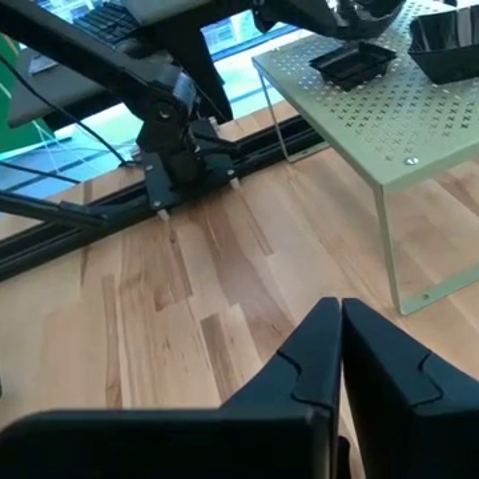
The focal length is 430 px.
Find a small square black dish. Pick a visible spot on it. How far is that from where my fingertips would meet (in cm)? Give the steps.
Where the fingertips would meet: at (345, 312), depth ~ 10.9 cm
Small square black dish: at (350, 65), depth ~ 41.0 cm
Ahead = object depth - fingertip depth = 41.0 - 10.9 = 30.1 cm
Right of the fingertips ~ 3.4 cm
Down from the fingertips ~ -18.4 cm
Straight-line distance = sqrt(ahead**2 + right**2 + down**2) = sqrt(30.1**2 + 3.4**2 + (-18.4)**2) = 35.4 cm
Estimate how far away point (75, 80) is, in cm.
91.6
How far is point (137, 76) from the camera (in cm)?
49.5
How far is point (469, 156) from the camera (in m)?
0.303
